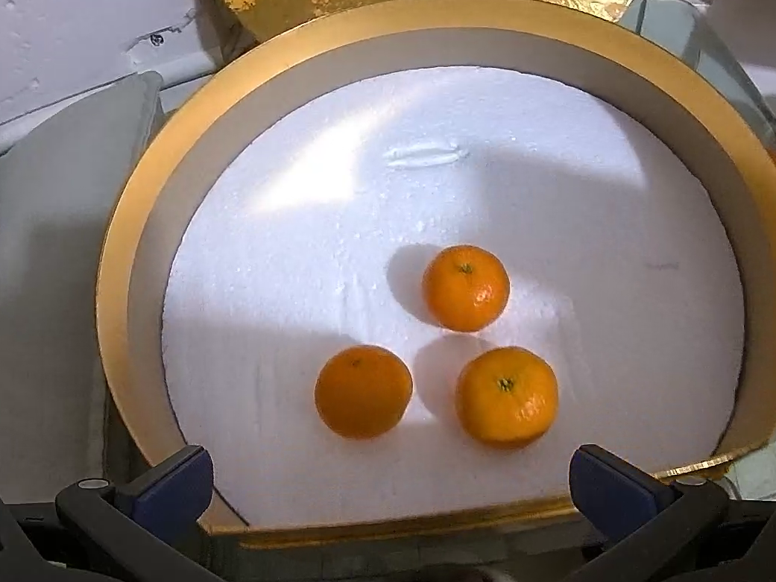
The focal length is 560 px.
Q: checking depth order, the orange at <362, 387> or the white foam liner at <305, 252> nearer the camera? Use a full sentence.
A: Comparing the orange at <362, 387> and the white foam liner at <305, 252>, the smaller distance from the camera belongs to the orange.
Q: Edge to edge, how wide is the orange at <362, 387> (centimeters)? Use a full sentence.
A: Edge to edge, the orange at <362, 387> spans 4.3 cm.
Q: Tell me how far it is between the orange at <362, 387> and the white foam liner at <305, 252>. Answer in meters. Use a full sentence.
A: A straight line from the orange at <362, 387> to the white foam liner at <305, 252> would be 0.114 m long.
